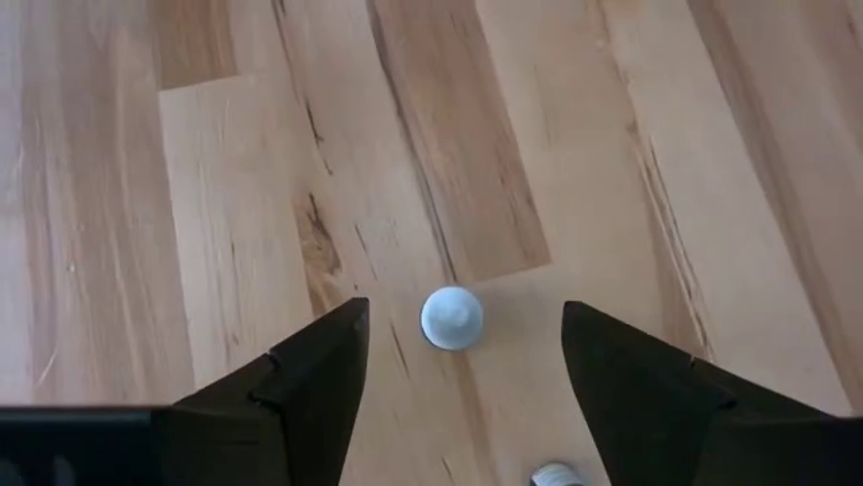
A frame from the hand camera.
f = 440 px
Before I do anything, I need to know how wide the white cap located at (451,316) is. (Unit: cm)
Approximately 1.8 centimeters
From where this photo was taken, how far away is the white cap located at (451,316) in cm?
Approximately 11.8 centimeters
